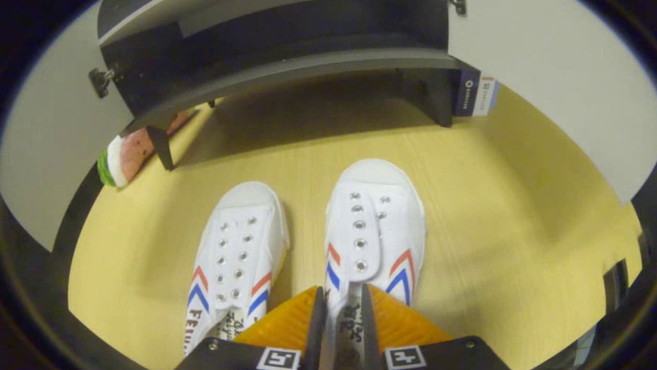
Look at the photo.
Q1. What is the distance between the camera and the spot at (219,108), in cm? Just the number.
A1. 46.9

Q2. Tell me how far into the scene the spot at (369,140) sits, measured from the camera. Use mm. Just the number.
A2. 302

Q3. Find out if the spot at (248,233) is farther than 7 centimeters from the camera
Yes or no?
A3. Yes.

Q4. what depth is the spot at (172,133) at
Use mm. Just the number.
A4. 436

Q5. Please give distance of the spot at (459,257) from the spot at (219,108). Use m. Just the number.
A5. 0.550

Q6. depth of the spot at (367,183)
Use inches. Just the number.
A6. 7.8

